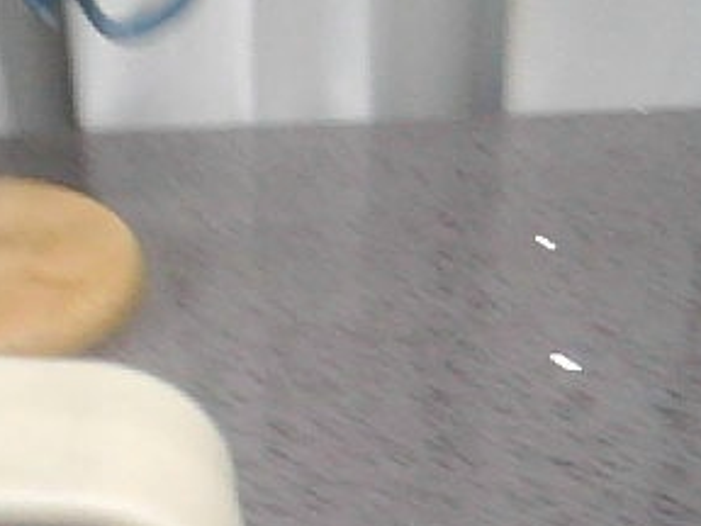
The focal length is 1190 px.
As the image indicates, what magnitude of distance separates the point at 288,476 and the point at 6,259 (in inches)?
5.20

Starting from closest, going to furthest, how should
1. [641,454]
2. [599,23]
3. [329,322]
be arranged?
[641,454], [329,322], [599,23]

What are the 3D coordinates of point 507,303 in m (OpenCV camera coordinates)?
(0.047, 0.012, 0.370)

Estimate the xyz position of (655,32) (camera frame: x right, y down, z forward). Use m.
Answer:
(0.123, -0.093, 0.523)

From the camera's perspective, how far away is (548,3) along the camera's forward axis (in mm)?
516

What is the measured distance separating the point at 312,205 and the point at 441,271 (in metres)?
0.069

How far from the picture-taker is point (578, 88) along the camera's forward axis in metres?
0.532

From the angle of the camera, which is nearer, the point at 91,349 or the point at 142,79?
the point at 91,349

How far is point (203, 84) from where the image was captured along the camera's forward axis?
20.03 inches

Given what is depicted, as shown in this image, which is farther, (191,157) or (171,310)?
(191,157)

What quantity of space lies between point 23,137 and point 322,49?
0.132 m

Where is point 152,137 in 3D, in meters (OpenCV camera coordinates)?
(-0.083, -0.053, 0.501)

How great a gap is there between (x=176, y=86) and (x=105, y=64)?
0.031 m

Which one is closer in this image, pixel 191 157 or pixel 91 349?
pixel 91 349

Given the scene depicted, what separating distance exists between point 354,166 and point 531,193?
69 millimetres

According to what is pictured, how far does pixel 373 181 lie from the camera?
458 mm

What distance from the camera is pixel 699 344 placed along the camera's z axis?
0.348 m

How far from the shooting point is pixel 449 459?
11.51 inches

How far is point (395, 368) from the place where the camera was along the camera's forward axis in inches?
13.04

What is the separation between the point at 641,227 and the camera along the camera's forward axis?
0.421m

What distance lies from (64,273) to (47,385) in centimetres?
27.6

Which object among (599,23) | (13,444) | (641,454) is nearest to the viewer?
(13,444)

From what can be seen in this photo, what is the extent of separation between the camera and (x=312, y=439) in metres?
0.298
